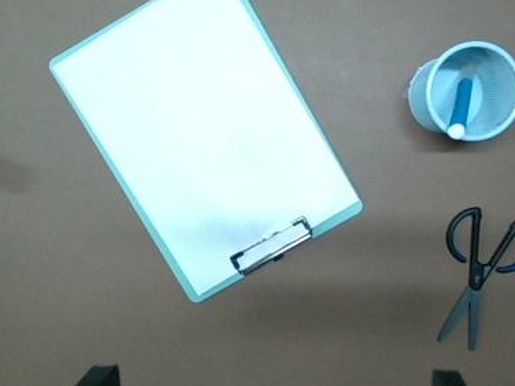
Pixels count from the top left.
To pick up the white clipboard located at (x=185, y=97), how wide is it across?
about 22.0 cm
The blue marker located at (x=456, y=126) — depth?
about 46.6 cm
